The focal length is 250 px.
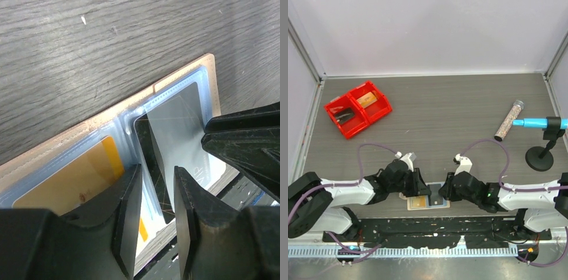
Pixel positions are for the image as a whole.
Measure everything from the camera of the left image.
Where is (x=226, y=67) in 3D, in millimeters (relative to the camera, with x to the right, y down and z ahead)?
(65, -55, 184)

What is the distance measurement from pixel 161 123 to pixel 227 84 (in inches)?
3.02

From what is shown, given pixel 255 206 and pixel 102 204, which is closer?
pixel 255 206

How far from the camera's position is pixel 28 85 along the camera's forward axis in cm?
10.2

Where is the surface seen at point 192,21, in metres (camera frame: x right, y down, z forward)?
(0.031, -0.071, 0.149)

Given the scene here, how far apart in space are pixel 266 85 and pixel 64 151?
0.204 m

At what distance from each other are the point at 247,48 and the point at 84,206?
0.178m

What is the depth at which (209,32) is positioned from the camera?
0.161 metres

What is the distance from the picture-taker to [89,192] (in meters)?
0.134

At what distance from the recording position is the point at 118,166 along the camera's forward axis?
140mm

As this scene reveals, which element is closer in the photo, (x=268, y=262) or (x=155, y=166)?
(x=268, y=262)

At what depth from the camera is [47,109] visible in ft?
0.361

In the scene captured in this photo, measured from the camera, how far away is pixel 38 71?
0.103 metres

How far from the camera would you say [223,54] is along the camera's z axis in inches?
6.99

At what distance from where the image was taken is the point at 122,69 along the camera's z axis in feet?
0.418

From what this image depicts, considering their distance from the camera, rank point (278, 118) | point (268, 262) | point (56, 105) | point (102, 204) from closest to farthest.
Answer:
point (268, 262) → point (102, 204) → point (56, 105) → point (278, 118)

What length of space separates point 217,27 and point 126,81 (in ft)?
0.266
